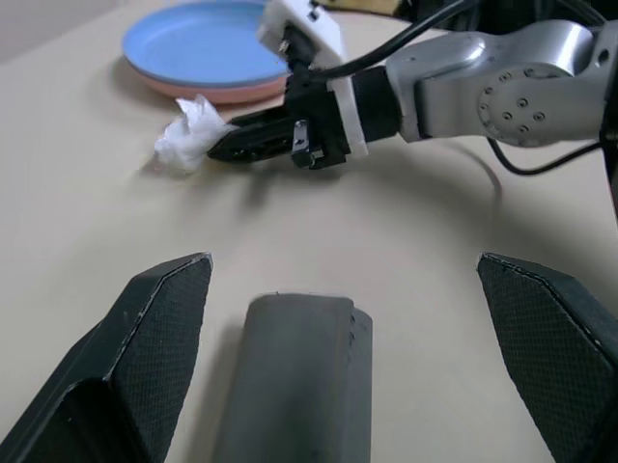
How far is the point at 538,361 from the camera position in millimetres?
75

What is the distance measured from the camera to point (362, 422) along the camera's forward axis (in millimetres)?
148

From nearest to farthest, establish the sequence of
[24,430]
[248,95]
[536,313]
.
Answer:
[24,430] → [536,313] → [248,95]

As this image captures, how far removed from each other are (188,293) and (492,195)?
25.9 centimetres

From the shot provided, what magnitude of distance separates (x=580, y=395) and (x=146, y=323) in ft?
0.24

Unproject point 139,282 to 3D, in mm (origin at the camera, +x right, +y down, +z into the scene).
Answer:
(-34, 10, 75)

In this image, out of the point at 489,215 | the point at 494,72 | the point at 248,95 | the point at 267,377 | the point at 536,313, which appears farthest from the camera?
the point at 248,95

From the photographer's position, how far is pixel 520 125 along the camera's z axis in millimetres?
222

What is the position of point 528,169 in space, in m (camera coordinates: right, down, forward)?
(0.175, -0.051, 0.304)

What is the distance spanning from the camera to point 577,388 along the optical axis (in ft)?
0.21

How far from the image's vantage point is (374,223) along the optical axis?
263mm

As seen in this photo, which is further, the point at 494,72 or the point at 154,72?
the point at 154,72

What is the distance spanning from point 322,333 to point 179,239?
5.19 inches

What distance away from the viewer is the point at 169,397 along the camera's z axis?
7.4cm

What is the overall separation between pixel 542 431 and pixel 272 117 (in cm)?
24.1

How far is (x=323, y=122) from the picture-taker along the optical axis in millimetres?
253

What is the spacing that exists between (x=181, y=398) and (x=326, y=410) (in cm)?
7.9

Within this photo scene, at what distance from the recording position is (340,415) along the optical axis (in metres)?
0.14

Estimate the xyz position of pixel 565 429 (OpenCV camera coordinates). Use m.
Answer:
(0.045, 0.035, 0.067)

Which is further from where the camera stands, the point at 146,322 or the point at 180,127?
the point at 180,127

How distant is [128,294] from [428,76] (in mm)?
222

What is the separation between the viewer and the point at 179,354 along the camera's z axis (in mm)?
80

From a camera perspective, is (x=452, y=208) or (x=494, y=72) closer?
(x=494, y=72)
